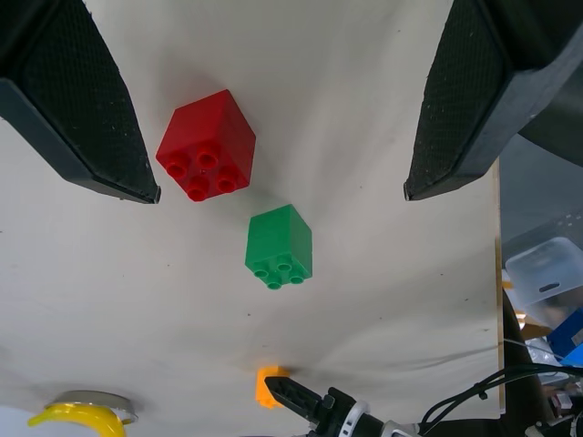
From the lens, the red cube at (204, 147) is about 14.6 cm away.
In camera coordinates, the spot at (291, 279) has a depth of 22.1 cm.
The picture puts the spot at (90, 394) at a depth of 52.2 cm.
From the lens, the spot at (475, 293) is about 30.7 cm away.
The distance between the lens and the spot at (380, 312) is 33.4 cm.
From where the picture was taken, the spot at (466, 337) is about 37.5 cm away.
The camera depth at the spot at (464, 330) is 36.2 cm.
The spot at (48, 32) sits 6.1 cm from the camera.
